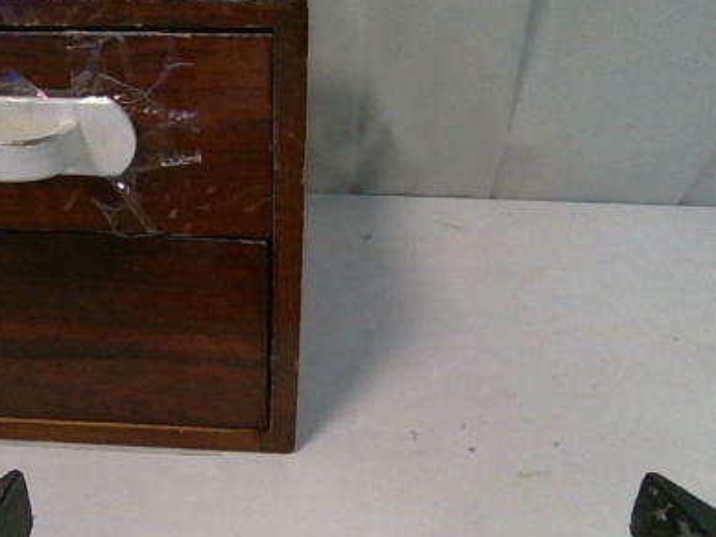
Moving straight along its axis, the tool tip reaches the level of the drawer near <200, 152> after 8.0 in.
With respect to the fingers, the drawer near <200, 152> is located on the left.
